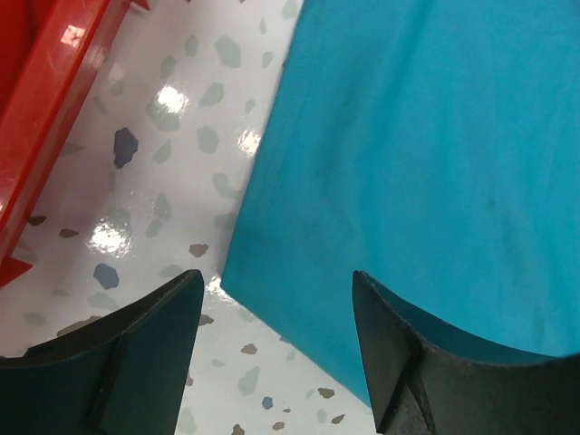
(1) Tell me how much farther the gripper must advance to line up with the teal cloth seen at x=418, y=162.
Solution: In the pointing direction, the distance still to close between the jaws and the teal cloth seen at x=418, y=162 is 4.1 in.
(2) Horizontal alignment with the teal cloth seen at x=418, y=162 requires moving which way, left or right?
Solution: The lateral correction needed for the teal cloth seen at x=418, y=162 is to the right.
